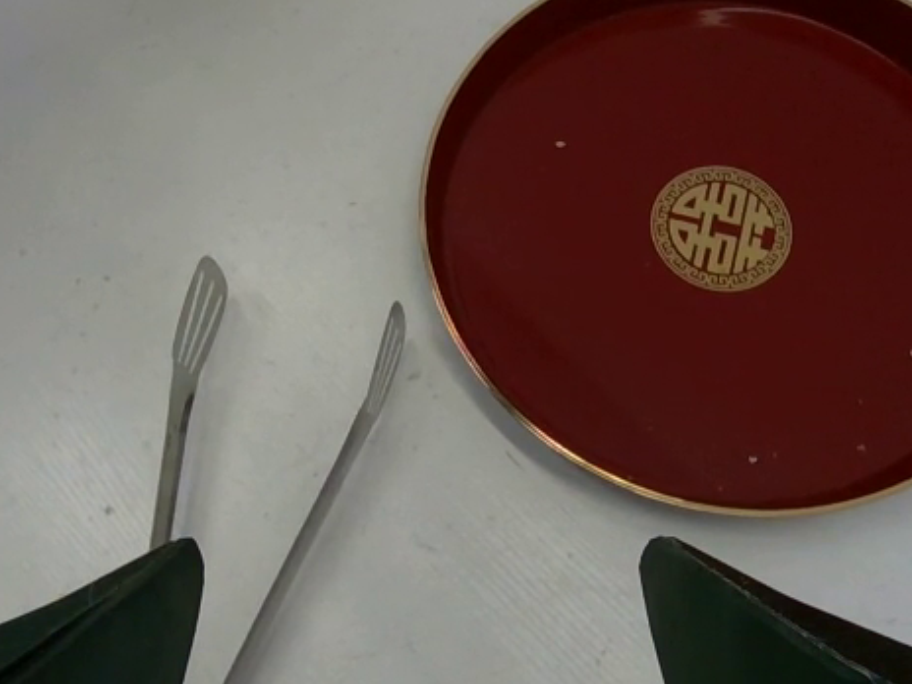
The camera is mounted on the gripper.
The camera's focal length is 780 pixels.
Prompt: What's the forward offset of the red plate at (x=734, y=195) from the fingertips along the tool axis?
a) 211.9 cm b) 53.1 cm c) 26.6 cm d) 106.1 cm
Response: c) 26.6 cm

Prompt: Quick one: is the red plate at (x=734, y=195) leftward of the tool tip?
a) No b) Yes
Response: a) No

